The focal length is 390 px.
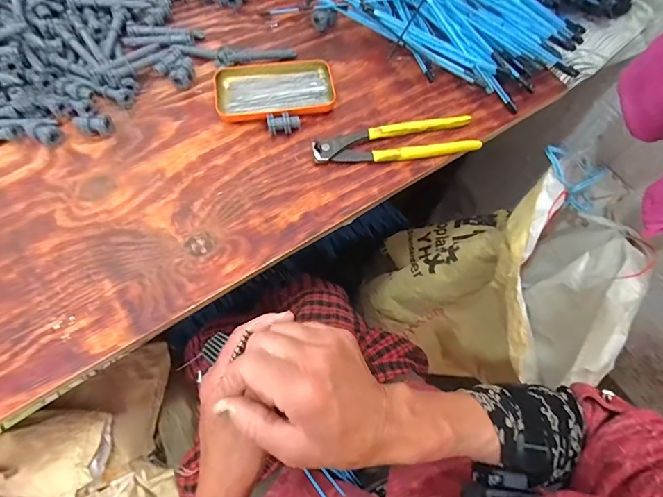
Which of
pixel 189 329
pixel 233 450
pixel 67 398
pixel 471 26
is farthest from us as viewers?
pixel 189 329

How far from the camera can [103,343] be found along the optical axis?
381mm

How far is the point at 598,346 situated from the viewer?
19.75 inches

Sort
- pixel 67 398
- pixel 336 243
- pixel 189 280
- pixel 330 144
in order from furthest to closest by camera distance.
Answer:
pixel 336 243, pixel 67 398, pixel 330 144, pixel 189 280

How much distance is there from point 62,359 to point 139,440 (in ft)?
1.372

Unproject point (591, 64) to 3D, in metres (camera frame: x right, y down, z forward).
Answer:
(0.391, -0.276, 0.569)

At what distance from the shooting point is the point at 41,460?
55.8 cm

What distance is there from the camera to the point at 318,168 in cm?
46.1

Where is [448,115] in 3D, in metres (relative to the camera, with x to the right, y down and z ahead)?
(0.151, -0.171, 0.496)

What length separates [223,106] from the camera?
1.586 feet

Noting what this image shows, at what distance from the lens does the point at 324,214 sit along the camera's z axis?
1.445ft

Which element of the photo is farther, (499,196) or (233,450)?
(499,196)

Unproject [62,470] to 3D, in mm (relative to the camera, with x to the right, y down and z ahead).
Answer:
(-374, 309, 556)

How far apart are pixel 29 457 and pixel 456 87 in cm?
78.2

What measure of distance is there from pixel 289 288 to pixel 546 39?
537 mm

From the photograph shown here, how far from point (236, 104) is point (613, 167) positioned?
745 mm

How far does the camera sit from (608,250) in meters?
0.584

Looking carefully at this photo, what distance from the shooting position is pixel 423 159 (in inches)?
18.55

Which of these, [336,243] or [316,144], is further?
[336,243]

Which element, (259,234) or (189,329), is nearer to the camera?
(259,234)

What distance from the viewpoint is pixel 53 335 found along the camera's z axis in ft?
1.261

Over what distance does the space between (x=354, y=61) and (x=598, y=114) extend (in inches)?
20.42

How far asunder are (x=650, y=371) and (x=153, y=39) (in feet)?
4.258
